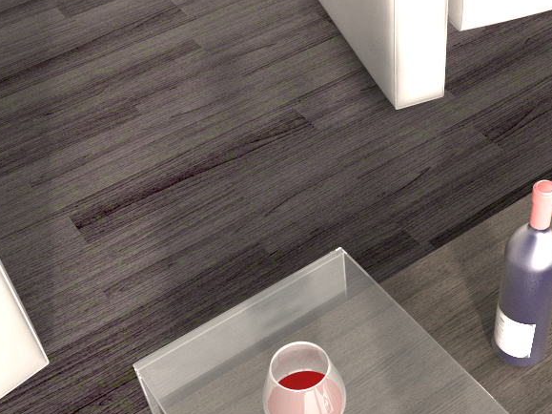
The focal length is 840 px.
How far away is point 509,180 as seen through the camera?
203 cm

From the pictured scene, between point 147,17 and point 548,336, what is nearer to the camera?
point 548,336

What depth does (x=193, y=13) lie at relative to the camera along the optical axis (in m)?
2.71

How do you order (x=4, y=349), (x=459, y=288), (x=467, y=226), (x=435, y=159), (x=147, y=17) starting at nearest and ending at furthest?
(x=459, y=288), (x=4, y=349), (x=467, y=226), (x=435, y=159), (x=147, y=17)

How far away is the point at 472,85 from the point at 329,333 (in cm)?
121

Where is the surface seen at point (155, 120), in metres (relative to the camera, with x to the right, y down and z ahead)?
(-0.33, -0.23, 2.33)

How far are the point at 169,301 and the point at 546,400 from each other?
87 centimetres

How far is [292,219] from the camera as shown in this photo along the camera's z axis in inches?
79.2

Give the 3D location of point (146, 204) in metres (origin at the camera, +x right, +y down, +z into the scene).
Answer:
(-0.32, -0.01, 2.10)

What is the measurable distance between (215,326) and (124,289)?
60cm

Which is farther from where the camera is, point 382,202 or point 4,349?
point 382,202

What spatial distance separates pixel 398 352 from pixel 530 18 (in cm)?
157

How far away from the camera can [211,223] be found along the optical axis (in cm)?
203

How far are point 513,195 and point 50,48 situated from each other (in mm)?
1486

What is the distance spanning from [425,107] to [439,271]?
838 millimetres

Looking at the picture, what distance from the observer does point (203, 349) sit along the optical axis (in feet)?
4.38

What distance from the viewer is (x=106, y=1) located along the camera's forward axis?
2.81 m

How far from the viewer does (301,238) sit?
1963mm

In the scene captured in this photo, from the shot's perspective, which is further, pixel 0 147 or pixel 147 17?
pixel 147 17

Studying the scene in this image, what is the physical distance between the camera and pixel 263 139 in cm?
223

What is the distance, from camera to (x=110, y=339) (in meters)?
1.81

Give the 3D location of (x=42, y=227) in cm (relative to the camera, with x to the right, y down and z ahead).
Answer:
(-56, 5, 208)

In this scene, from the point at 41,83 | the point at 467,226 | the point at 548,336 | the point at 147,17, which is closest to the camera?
the point at 548,336
